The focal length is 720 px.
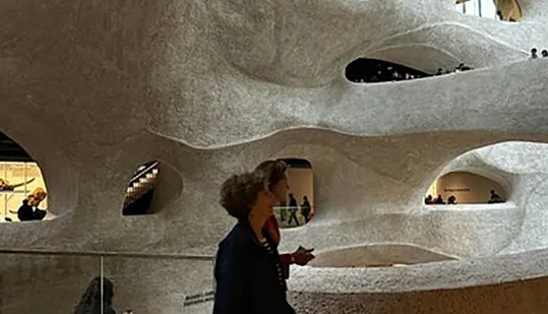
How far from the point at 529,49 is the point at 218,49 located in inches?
450

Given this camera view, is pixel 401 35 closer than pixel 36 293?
No

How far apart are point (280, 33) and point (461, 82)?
409 cm

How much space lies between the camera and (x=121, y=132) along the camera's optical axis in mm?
13162

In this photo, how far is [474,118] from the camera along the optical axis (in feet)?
49.8

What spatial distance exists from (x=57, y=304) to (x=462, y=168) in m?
17.2

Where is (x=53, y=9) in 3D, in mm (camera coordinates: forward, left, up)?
(10298, 3176, 2121)

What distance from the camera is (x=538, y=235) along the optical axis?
73.6 feet

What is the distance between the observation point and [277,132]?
52.5 feet

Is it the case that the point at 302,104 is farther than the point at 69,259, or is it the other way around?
the point at 302,104

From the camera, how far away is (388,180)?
18.7 metres

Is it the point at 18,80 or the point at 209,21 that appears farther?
the point at 209,21

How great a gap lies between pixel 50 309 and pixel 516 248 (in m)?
18.0

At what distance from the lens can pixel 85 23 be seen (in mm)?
10941

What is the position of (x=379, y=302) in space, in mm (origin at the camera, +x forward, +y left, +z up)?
(3804, -561, -772)

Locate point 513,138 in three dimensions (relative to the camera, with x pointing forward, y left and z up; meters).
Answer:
(15.05, -5.02, 0.38)

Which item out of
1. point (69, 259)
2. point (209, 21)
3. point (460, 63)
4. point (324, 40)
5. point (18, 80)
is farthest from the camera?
point (460, 63)

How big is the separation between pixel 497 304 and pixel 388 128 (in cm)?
1279

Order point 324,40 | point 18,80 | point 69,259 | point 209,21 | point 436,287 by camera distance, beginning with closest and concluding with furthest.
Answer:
point 436,287
point 69,259
point 18,80
point 209,21
point 324,40

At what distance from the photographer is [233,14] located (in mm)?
14611

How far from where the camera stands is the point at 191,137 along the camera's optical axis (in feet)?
46.6

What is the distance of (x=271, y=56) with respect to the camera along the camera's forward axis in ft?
51.8

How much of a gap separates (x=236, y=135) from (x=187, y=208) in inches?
74.1
